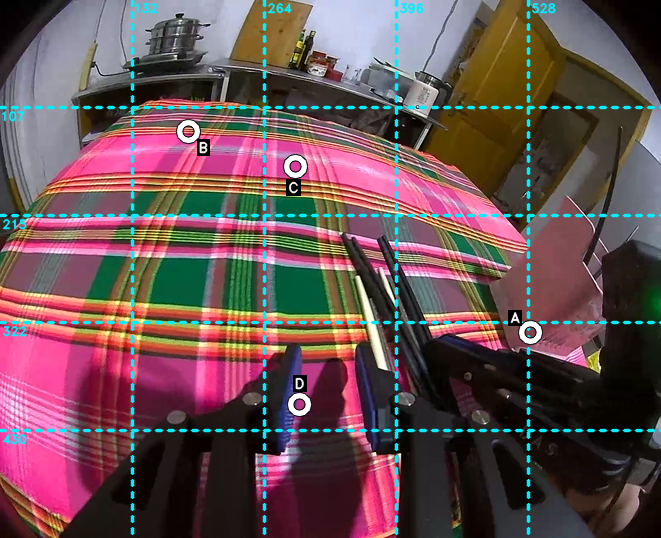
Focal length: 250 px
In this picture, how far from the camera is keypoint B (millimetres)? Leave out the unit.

256

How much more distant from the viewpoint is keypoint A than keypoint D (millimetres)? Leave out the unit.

62

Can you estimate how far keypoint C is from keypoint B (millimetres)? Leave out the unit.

170

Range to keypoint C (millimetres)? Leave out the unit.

246

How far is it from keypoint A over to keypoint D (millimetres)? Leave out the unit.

214

